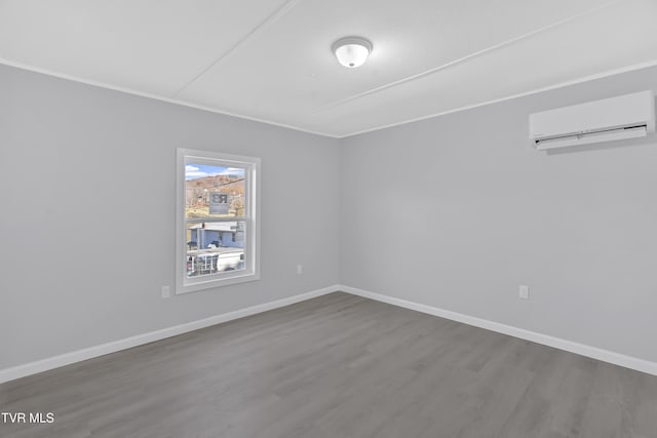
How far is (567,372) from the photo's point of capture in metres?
2.64

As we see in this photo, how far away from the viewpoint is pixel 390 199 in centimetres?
454

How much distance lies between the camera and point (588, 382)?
2.50 metres

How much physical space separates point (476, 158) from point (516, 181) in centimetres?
51

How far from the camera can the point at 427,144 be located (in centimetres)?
411

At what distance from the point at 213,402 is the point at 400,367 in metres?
1.51

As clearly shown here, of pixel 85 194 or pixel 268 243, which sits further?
pixel 268 243

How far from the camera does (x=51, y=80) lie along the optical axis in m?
2.72

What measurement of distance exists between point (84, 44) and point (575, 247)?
14.2ft

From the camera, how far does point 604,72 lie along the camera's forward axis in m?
2.77

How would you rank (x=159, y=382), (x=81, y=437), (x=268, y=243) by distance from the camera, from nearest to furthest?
(x=81, y=437), (x=159, y=382), (x=268, y=243)

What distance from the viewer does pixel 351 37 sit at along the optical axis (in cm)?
217

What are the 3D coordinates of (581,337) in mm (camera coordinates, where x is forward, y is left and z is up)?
(2971, -2325, -1094)

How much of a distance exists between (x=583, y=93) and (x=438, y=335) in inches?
105

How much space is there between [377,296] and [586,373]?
2.51 m

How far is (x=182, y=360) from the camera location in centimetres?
286

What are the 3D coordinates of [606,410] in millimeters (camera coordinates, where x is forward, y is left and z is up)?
(2160, -1855, -1282)

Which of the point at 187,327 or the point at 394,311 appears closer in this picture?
the point at 187,327

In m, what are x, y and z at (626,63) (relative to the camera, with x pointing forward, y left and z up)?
(2.60, -2.40, 1.26)

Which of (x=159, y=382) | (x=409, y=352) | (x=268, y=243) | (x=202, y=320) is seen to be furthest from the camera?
(x=268, y=243)

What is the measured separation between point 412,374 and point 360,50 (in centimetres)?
251

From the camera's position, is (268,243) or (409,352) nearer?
(409,352)

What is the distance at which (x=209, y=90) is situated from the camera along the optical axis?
3.15 m
